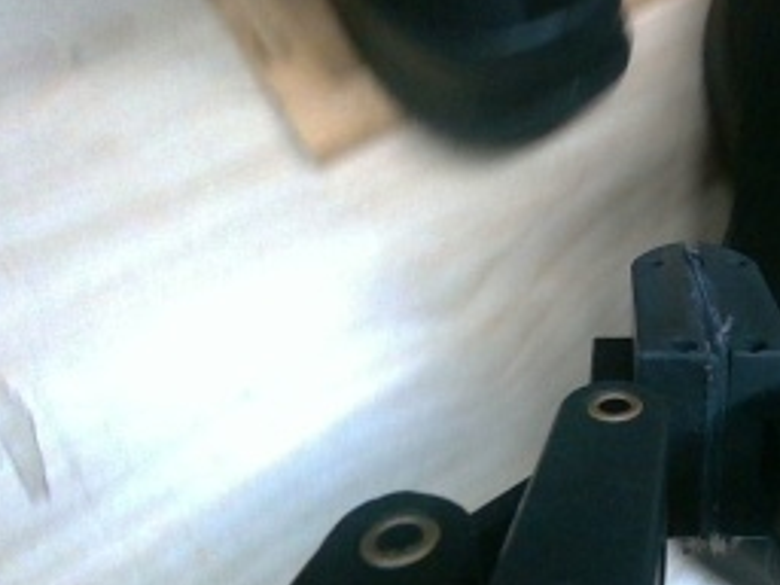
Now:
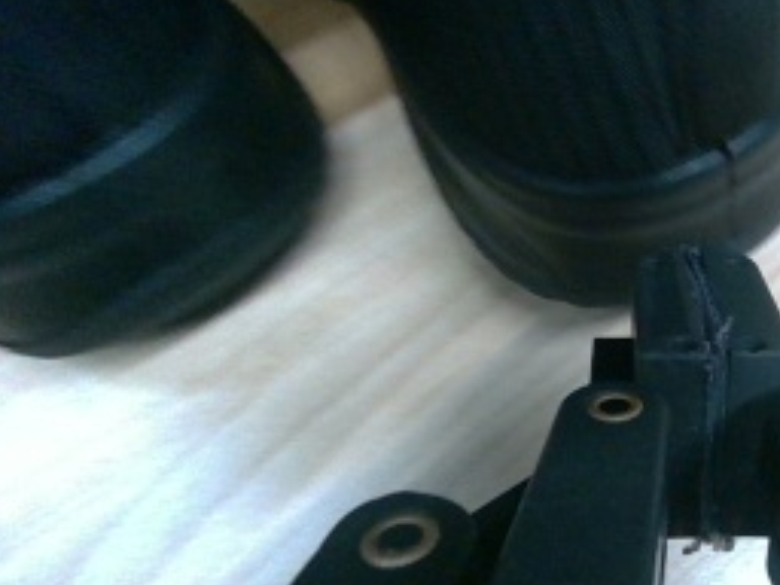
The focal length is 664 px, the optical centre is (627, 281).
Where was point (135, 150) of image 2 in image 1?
[585, 12]
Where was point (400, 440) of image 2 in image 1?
[673, 224]
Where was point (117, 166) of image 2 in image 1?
[577, 19]
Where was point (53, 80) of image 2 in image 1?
out of view
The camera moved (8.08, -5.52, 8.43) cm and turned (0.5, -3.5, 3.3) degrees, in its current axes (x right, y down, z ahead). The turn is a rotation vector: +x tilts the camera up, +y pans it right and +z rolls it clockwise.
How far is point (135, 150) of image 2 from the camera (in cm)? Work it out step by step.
Match in image 1: (585, 12)
Lens distortion: small
Corrected for the turn = (585, 12) rotated by (-0.5, 3.5, -3.3) degrees = (611, 21)
Disparity in x = 611 − 135 = 476 px
Pixels from centre = 611 − 627 = -16 px
Depth = (focal length × move right − pixels from centre × move ahead) ÷ disparity = (664 × 8.08 − (-16) × 8.43) ÷ 476 = (5365.12 − (-134.88)) ÷ 476 = 5500 ÷ 476 = 11.6 cm
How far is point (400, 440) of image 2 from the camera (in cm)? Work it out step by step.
Match in image 1: (673, 224)
Lens distortion: small
Corrected for the turn = (673, 224) rotated by (-0.5, 3.5, -3.3) degrees = (711, 226)
Disparity in x = 711 − 400 = 311 px
Pixels from centre = 711 − 627 = 84 px
Depth = (focal length × move right − pixels from centre × move ahead) ÷ disparity = (664 × 8.08 − 84 × 8.43) ÷ 311 = (5365.12 − 708.12) ÷ 311 = 4657 ÷ 311 = 15.0 cm
